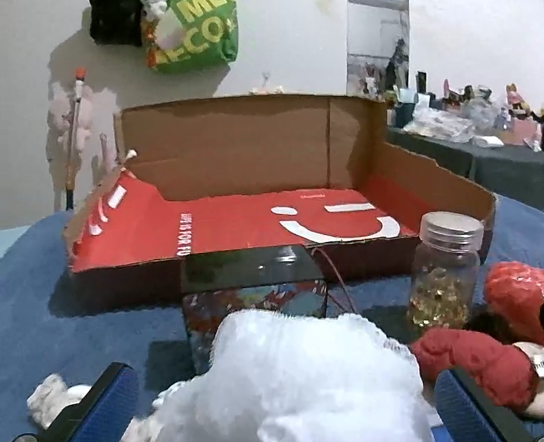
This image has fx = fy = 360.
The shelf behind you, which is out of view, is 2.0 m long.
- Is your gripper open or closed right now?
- It's open.
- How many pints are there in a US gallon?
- 8 pints
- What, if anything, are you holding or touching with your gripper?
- I don't appear to be holding anything, though a crumpled white item lies between my fingers.
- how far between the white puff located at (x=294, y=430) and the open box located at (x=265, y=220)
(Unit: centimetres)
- 32.3 centimeters.
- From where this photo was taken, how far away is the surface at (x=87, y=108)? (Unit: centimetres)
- 113.7 centimeters.
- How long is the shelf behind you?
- The shelf behind me is 2.0 m long.
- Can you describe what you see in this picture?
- An open cardboard box with a red interior sits on a blue surface, with a dark shiny box, a lidded clear jar, a crumpled white item and some red soft-looking items in front of it, and a cluttered table in the background.
